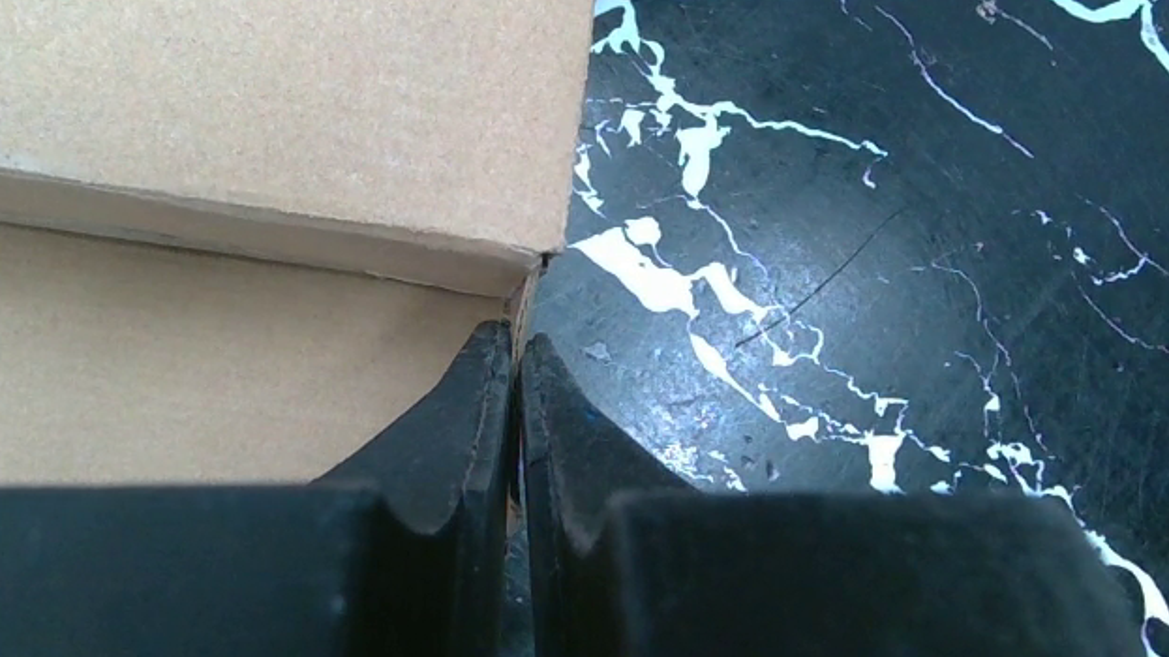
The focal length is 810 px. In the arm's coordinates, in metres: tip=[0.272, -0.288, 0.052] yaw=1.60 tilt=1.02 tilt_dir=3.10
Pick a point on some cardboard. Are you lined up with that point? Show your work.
Cardboard: at (186, 17)
Spot straight below the gripper: (500, 350)
Gap right in the picture ≈ -0.052 m
Gap up in the picture ≈ 0.048 m
Picture right, in the arm's axes = (cos(yaw), sin(yaw)) = (cos(1.60), sin(1.60)) = (-0.029, 1.000)
Picture up, in the arm's axes = (-sin(yaw), cos(yaw)) = (-1.000, -0.029)
Move = gap right × picture right + gap up × picture up = -0.052 × (-0.029, 1.000) + 0.048 × (-1.000, -0.029) = (-0.046, -0.053) m
Goal = tip + move = (0.272, -0.288) + (-0.046, -0.053) = (0.226, -0.341) m
Distance to move = √((-0.046)² + (-0.053)²) = 0.070 m
Lined up (within 0.02 m)? 0.070 ≥ 0.02, so no
